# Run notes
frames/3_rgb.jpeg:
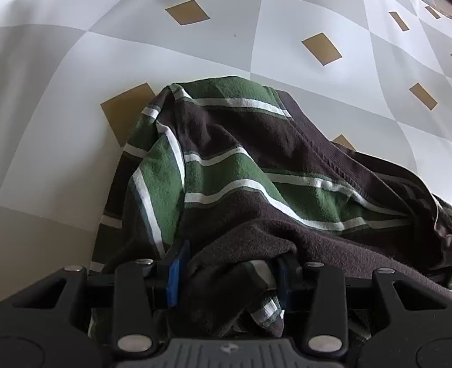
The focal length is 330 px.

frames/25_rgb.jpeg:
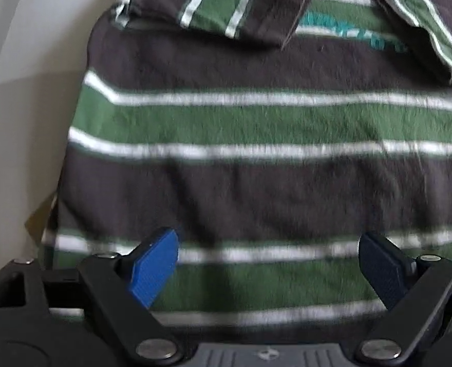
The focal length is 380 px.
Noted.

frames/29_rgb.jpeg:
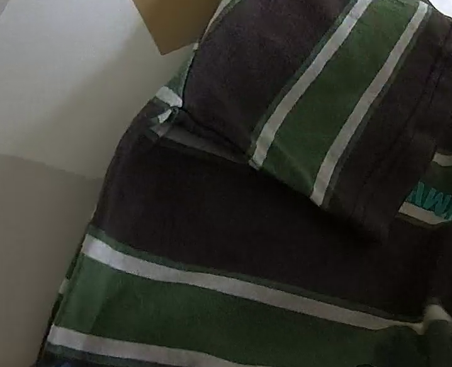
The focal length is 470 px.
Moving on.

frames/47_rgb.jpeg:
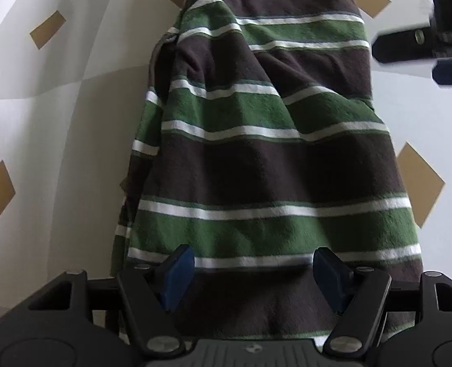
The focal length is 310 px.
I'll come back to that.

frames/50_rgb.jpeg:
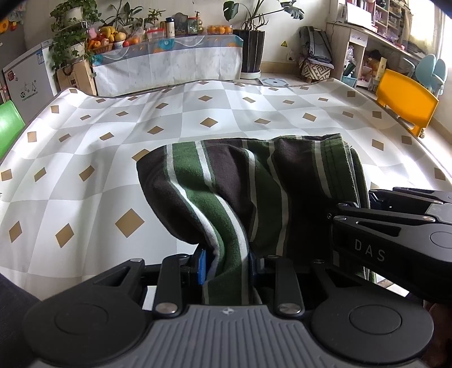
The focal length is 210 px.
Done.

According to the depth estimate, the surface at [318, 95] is 840 mm from the camera.
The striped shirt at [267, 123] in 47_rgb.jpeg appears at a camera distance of 182 mm.
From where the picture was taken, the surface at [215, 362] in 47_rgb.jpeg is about 54 mm away.
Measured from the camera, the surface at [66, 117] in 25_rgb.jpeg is 204 mm away.
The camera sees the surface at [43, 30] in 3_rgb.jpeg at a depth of 263 mm.
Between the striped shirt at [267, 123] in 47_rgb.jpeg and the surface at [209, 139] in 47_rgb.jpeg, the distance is 36 mm.
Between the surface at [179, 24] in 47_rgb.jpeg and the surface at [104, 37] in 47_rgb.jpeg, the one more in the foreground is the surface at [179, 24] in 47_rgb.jpeg.
